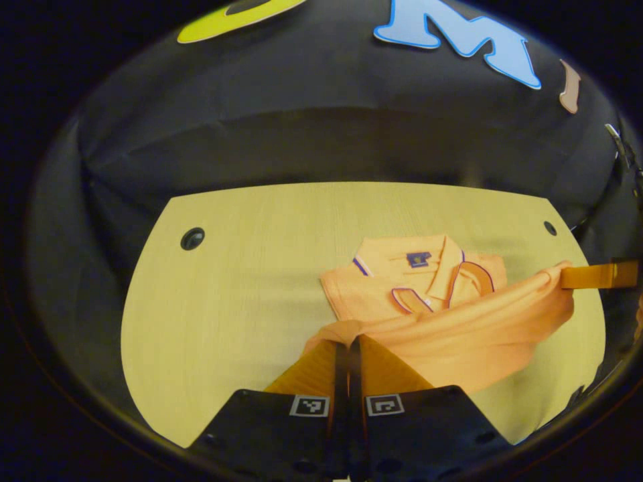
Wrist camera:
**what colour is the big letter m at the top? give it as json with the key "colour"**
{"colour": "light blue"}

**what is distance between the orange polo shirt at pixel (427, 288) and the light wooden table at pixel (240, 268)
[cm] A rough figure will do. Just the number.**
31

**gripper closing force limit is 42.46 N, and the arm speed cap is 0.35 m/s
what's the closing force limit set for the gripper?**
the gripper's closing force limit is 42.46 N.

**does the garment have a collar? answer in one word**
yes

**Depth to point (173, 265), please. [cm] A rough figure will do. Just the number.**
35

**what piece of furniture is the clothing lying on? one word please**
table

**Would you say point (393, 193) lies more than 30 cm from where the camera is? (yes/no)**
yes

